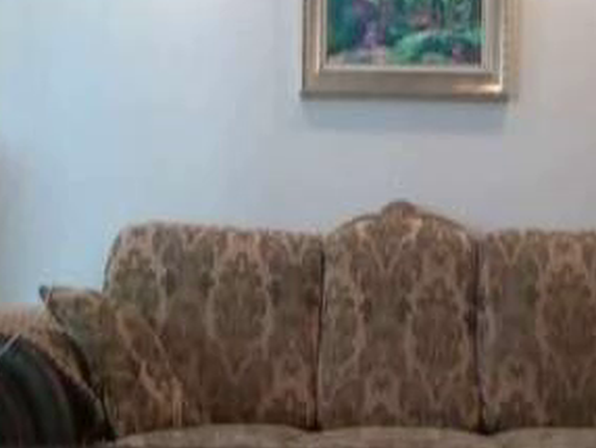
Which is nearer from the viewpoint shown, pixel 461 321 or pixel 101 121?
pixel 461 321

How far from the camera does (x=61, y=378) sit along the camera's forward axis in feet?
5.931

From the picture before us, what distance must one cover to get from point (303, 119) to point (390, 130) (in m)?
0.339

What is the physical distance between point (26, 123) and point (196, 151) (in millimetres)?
675

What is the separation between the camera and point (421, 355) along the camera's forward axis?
86.65 inches

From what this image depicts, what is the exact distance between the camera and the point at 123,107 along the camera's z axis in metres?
2.792

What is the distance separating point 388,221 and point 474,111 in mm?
521

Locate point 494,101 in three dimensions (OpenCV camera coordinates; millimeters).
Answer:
(762, -355, 2582)

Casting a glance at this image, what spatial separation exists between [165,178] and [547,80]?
1.495 metres

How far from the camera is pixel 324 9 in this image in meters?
2.703

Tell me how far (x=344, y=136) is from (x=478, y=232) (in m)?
0.581

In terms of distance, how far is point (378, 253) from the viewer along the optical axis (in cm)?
233.4

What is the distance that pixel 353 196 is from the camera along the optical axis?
8.603ft

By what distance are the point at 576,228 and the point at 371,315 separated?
0.862 metres

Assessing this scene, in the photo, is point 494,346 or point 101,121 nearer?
point 494,346

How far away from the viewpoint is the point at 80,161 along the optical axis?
2795mm

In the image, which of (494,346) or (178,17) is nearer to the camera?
(494,346)

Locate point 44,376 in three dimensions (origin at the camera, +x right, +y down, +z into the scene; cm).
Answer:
(-62.8, 29.2, 179.1)

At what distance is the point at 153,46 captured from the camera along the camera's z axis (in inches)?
110.25

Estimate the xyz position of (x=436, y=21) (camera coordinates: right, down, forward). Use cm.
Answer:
(54.2, -58.2, 263.8)

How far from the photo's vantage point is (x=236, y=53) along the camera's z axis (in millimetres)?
2749
